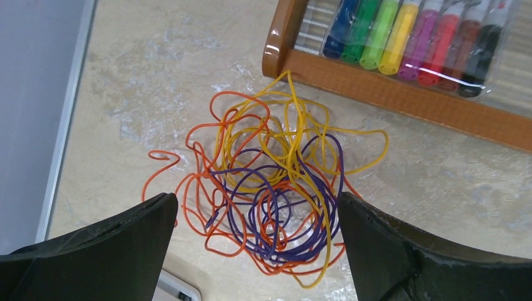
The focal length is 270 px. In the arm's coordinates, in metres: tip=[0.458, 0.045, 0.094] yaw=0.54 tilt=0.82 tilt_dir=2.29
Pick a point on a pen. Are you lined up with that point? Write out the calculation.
Pen: pixel (472, 87)
Spot straight below the gripper: (274, 183)
Offset right in the picture ≈ 0.126 m
Offset up in the picture ≈ 0.066 m
Picture right, in the arm's axes = (cos(yaw), sin(yaw)) = (cos(0.54), sin(0.54)) = (0.858, 0.514)
Picture up, in the arm's axes = (-sin(yaw), cos(yaw)) = (-0.514, 0.858)
Move = offset right * picture right + offset up * picture up = 0.126 * (0.858, 0.514) + 0.066 * (-0.514, 0.858) = (0.074, 0.121) m
Target = tip + move = (0.458, 0.045) + (0.074, 0.121) = (0.532, 0.166) m
Distance to move = sqrt(0.074^2 + 0.121^2) = 0.142 m
Lined up (within 0.02 m)? 0.142 >= 0.02, so no
